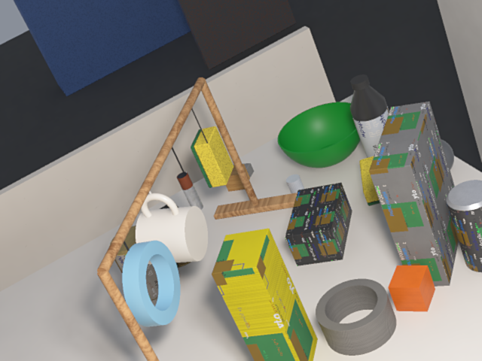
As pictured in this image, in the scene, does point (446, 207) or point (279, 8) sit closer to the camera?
point (446, 207)

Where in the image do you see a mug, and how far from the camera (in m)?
(174, 229), 1.294 m

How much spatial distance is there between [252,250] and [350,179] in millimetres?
482

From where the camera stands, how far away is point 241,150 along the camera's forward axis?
1998 millimetres

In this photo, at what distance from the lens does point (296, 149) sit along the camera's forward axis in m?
1.728

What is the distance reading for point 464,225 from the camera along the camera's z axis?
4.139 feet

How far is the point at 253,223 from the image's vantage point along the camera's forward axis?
162.0cm

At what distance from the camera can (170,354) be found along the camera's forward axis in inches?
55.49

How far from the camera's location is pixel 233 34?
13.797 ft

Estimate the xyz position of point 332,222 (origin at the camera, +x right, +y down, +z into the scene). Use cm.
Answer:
(14.1, 6.5, 143.0)

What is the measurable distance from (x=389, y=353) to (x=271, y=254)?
0.702ft

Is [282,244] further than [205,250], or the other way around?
[282,244]

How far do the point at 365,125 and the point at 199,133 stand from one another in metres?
0.284

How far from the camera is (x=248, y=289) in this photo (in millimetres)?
1179

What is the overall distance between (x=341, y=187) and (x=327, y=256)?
0.412ft

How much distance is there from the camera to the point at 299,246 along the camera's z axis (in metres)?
1.448

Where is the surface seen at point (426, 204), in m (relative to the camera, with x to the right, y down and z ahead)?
(0.251, 0.032, 1.250)

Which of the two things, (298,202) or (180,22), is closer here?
(298,202)
